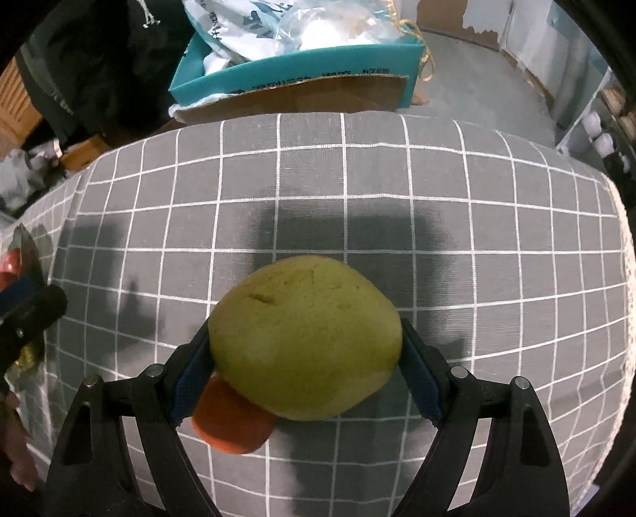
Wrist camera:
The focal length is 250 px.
Next, the distance between the point at 365,352 and the point at 155,152. Measure in inches. Leave out the unit.
8.0
The point at 365,352 or the point at 324,139: which one is nearer the camera?
point at 365,352
So how far away from us is the point at 406,230 in this picture in inches? Leave out the unit.
5.2
Which has the lower depth value, the point at 257,55 or the point at 307,141?
point at 307,141
Find the real distance, not the image one, between the point at 324,139 and the point at 406,230. Measure in inches. Leave out the unit.
2.9
What depth would a depth sensor at the camera report for the point at 337,199 in inches? Leave out the unit.
5.5
How far into the scene is the point at 155,152, counting from the camera in inches? Leave out the unit.
6.3
How far is it from the point at 307,141 over to the point at 257,55 in inches? Leave out the unit.
10.1
